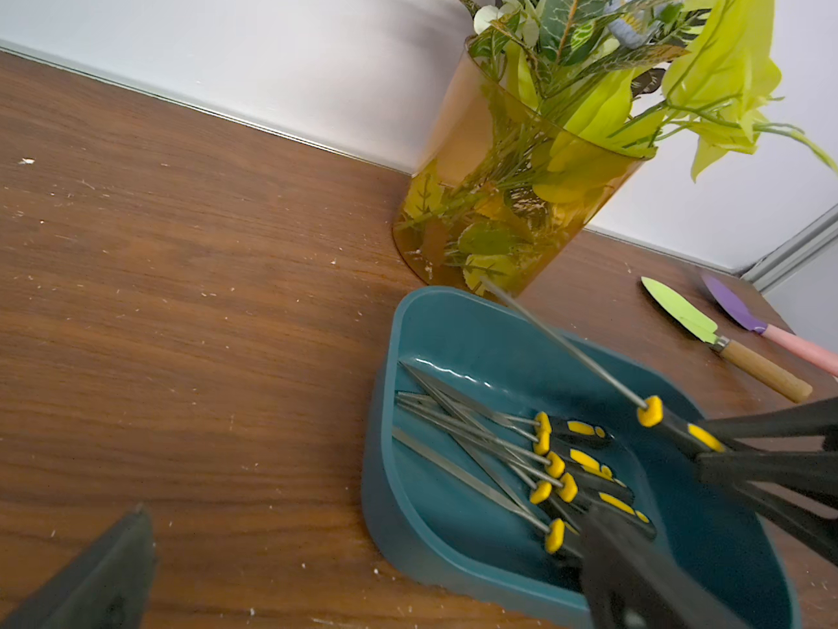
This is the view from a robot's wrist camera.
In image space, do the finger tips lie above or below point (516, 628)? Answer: Above
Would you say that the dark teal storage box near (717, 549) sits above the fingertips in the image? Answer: No
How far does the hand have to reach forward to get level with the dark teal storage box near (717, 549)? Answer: Roughly 0.106 m
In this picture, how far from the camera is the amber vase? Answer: Roughly 0.333 m
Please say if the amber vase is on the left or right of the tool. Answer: Right
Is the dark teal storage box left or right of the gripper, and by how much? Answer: 0.221 m to the right
